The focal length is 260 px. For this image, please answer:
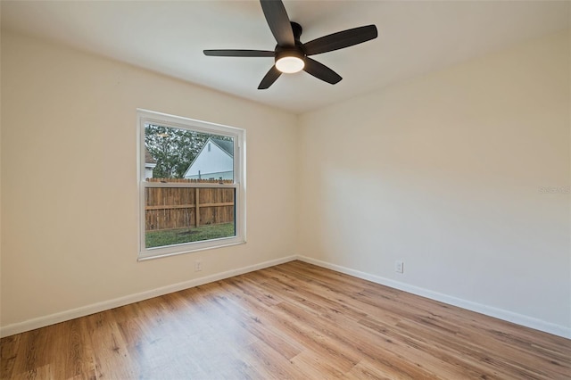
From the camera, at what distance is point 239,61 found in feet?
8.30

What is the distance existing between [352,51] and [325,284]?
2603mm

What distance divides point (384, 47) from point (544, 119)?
1464 mm

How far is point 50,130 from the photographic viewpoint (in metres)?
2.25

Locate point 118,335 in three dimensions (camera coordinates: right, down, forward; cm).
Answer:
(-135, 118, 208)

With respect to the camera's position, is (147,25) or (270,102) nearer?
(147,25)

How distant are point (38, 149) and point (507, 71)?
4192mm

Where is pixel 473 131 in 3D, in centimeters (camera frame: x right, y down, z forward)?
(184, -57, 251)

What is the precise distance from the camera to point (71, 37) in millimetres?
2176

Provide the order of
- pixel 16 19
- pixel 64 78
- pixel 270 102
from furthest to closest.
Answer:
pixel 270 102, pixel 64 78, pixel 16 19

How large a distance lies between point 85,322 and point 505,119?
4.20m

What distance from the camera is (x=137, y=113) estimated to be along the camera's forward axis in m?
2.75

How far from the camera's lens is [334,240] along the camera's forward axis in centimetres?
378

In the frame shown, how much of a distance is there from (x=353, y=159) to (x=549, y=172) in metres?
1.91

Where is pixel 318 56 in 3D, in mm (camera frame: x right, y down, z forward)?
(321, -1281, 2467)

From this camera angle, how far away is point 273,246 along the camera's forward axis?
4.00 metres

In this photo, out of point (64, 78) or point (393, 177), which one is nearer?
point (64, 78)

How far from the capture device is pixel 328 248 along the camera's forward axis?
12.6 feet

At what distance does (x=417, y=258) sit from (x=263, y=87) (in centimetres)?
250

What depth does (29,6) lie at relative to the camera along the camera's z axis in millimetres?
1810

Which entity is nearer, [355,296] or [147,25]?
[147,25]

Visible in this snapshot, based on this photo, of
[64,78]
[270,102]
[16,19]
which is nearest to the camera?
[16,19]

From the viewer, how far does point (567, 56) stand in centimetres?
206
